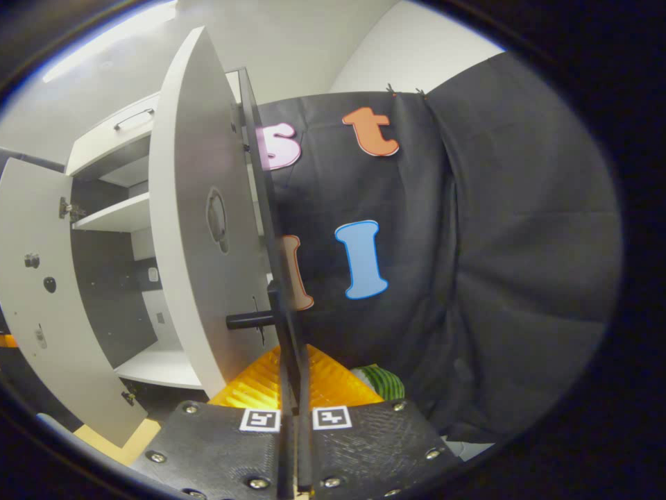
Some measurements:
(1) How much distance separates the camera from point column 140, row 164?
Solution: 13.4 inches
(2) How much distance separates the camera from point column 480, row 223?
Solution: 22.5 inches
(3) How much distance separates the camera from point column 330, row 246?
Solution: 27.0 inches
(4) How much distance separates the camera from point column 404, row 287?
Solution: 27.3 inches
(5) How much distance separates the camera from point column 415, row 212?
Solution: 26.1 inches
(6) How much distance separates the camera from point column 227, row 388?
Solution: 2.9 inches
